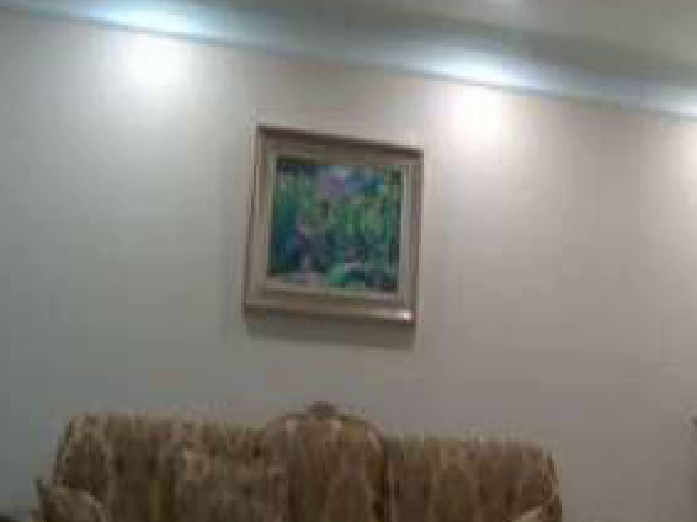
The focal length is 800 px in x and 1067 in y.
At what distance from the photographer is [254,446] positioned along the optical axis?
3319mm

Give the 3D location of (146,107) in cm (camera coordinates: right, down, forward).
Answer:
(-87.1, -51.3, 380.6)

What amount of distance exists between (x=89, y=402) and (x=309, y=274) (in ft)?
3.246

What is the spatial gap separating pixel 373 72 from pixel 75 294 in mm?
1509

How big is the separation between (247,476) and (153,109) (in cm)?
137.3

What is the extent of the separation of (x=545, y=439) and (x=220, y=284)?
62.15 inches

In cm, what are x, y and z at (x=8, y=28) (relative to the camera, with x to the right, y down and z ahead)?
(-143.9, -75.5, 382.5)

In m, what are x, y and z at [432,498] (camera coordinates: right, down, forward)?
(0.352, 0.739, 3.272)

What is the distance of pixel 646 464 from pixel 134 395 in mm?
2347

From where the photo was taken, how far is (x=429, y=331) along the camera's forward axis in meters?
3.713

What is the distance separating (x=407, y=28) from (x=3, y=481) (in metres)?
2.284

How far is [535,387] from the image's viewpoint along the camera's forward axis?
369.0 centimetres

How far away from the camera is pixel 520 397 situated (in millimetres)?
3682

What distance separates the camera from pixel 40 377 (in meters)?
3.588

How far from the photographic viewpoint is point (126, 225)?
3712mm

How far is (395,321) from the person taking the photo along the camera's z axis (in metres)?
3.709

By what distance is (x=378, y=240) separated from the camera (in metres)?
3.759

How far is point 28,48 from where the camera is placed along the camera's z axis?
12.517 feet
